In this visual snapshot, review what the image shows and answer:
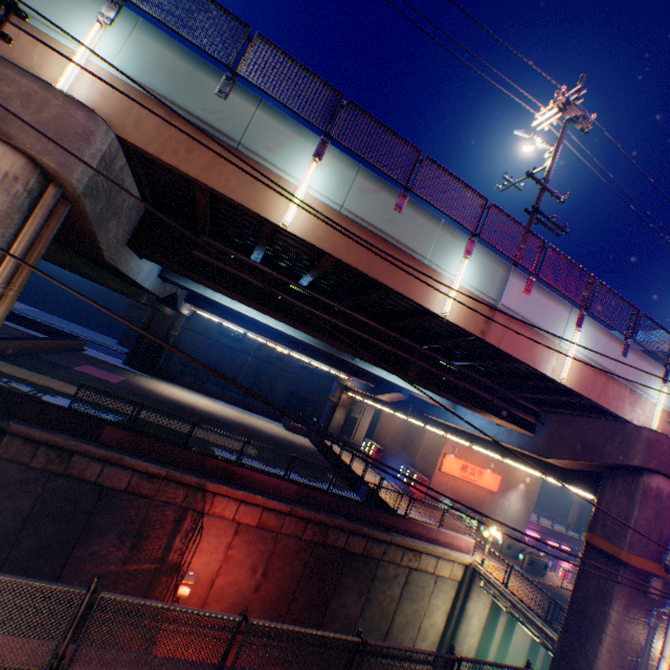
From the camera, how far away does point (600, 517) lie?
12156 mm

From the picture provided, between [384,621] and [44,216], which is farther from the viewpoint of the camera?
[384,621]

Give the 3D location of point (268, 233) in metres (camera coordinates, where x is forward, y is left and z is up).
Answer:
(8.85, 1.76, 2.67)

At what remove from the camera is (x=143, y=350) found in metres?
33.5

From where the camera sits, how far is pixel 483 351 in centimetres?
1209

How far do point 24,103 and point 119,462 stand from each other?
12990 millimetres

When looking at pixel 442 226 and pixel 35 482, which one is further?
pixel 35 482

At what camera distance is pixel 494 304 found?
10227mm

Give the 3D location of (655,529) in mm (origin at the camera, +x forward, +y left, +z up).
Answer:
(11453, -10970, -6639)

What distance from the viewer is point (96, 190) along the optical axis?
716cm

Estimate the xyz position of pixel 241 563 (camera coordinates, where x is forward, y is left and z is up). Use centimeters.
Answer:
(1582, 442, -1080)

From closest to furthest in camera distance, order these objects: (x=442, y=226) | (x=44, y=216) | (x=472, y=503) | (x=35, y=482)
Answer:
(x=44, y=216) → (x=442, y=226) → (x=35, y=482) → (x=472, y=503)

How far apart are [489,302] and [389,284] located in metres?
3.39

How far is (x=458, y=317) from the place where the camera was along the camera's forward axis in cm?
980

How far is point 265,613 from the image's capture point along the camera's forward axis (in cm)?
1614

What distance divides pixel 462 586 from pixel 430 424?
9379 mm

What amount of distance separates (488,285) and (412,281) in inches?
102

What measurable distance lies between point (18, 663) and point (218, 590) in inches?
511

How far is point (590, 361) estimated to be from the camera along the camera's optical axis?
11.6 metres

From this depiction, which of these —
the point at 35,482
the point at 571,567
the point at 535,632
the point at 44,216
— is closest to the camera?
the point at 44,216

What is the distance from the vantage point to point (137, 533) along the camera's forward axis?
47.4 feet

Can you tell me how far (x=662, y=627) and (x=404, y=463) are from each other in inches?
856
